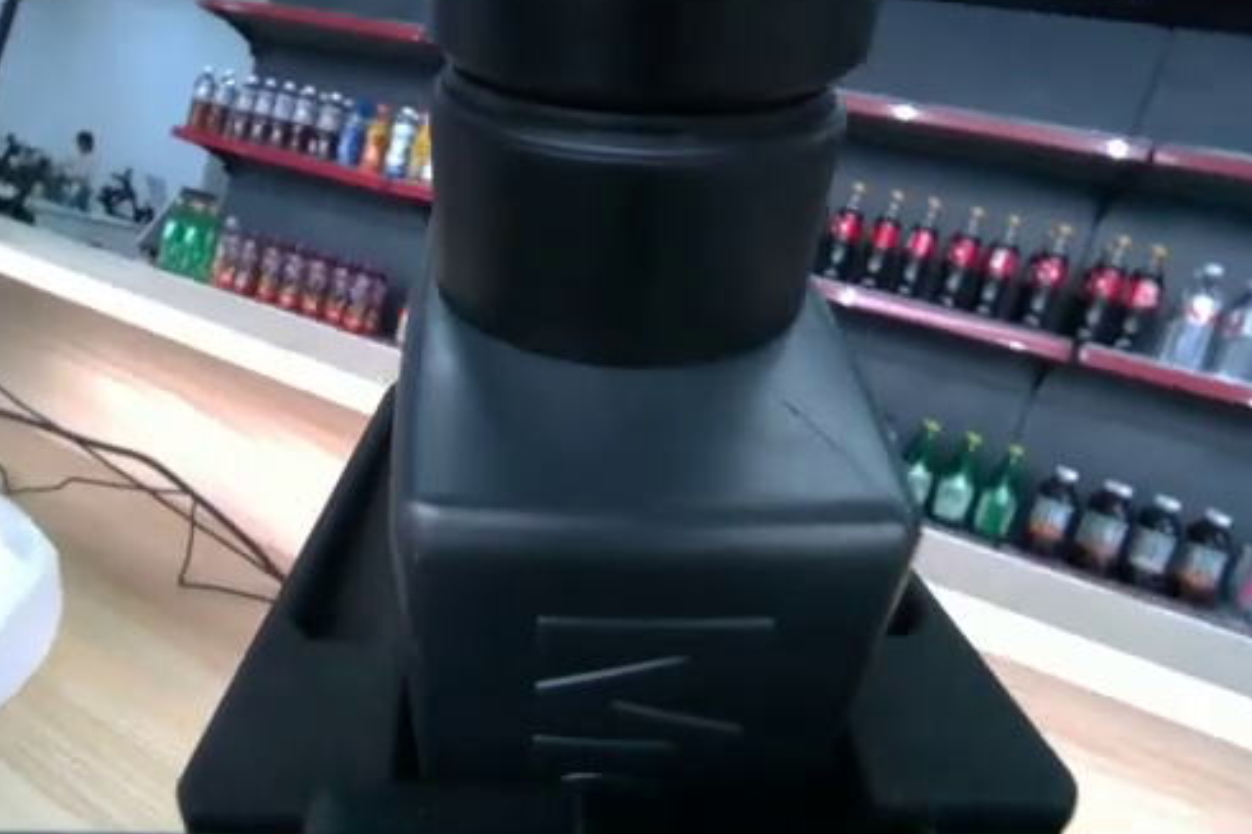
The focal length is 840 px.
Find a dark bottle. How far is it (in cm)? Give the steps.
Location: (1049, 266)
Edges: (1033, 327), (1059, 226)
Size in pixels = sqrt((1059 - 1033)**2 + (327 - 226)**2) = 104 px
True size ~ 20.1 cm
Depth = focal length * true size / size in pixels = 840 * 20.1 / 104 = 162.3 cm
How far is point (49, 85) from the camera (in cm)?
400.8
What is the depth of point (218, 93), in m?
2.20
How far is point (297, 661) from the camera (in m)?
0.07
